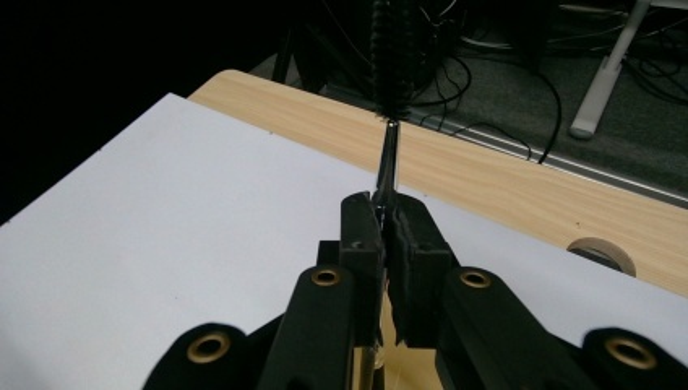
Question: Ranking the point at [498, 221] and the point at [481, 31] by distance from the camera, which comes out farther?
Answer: the point at [481, 31]

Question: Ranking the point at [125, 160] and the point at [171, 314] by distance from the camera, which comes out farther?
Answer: the point at [125, 160]

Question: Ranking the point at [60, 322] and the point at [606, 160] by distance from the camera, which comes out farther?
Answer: the point at [606, 160]

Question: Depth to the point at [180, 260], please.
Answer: roughly 13.2 inches

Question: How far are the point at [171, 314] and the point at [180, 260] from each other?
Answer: roughly 2.0 inches

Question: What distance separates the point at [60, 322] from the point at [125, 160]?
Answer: roughly 7.8 inches

